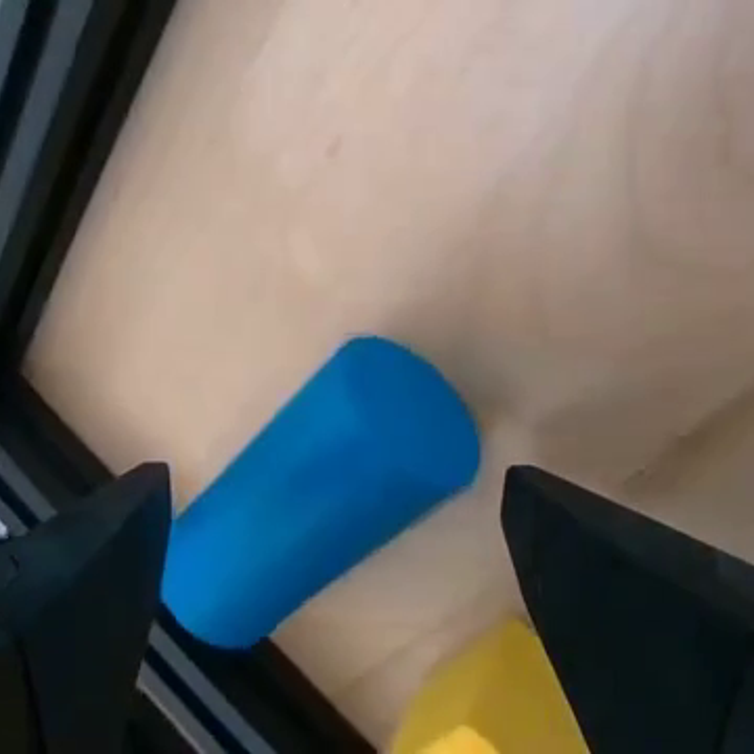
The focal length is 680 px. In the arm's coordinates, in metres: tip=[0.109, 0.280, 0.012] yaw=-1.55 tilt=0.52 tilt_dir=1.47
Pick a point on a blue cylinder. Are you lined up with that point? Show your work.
Blue cylinder: at (363, 453)
Where the gripper would land: (344, 502)
Error right in the picture ≈ 0.005 m
Error up in the picture ≈ 0.012 m
Picture right, in the arm's axes = (cos(yaw), sin(yaw)) = (cos(-1.55), sin(-1.55)) = (0.021, -1.000)
Picture up, in the arm's axes = (-sin(yaw), cos(yaw)) = (1.000, 0.021)
Move = error right × picture right + error up × picture up = 0.005 × (0.021, -1.000) + 0.012 × (1.000, 0.021) = (0.012, -0.005) m
Goal = tip + move = (0.109, 0.280) + (0.012, -0.005) = (0.121, 0.275) m
Distance to move = √(0.012² + (-0.005)²) = 0.013 m
Lined up (within 0.02 m)? 0.013 < 0.02, so yes
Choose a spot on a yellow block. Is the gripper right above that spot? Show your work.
Yellow block: at (489, 708)
Where the gripper would land: (344, 502)
Error right in the picture ≈ 0.026 m
Error up in the picture ≈ -0.029 m
Picture right, in the arm's axes = (cos(yaw), sin(yaw)) = (cos(-1.55), sin(-1.55)) = (0.021, -1.000)
Picture up, in the arm's axes = (-sin(yaw), cos(yaw)) = (1.000, 0.021)
Move = error right × picture right + error up × picture up = 0.026 × (0.021, -1.000) + (-0.029) × (1.000, 0.021) = (-0.028, -0.027) m
Goal = tip + move = (0.109, 0.280) + (-0.028, -0.027) = (0.081, 0.253) m
Distance to move = √((-0.028)² + (-0.027)²) = 0.039 m
Lined up (within 0.02 m)? 0.039 ≥ 0.02, so no
